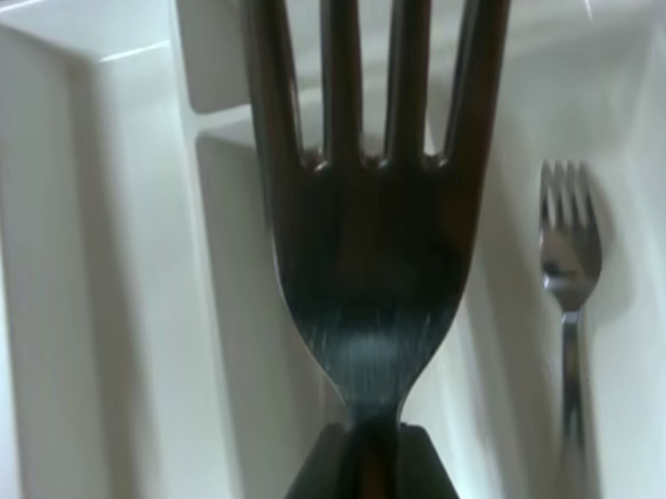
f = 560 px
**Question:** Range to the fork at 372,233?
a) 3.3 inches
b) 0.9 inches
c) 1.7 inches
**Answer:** a

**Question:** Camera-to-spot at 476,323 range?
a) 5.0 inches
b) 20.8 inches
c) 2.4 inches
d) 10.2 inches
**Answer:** d

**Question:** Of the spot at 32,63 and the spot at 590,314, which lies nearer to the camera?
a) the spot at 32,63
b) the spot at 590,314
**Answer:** b

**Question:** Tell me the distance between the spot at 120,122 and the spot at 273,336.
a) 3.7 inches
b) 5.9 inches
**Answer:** b

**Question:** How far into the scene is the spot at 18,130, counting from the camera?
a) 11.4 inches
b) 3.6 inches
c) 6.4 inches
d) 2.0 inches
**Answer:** a

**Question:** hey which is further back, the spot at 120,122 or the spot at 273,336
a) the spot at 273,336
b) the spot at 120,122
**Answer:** b

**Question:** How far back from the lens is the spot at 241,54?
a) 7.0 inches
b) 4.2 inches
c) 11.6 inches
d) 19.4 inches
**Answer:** c

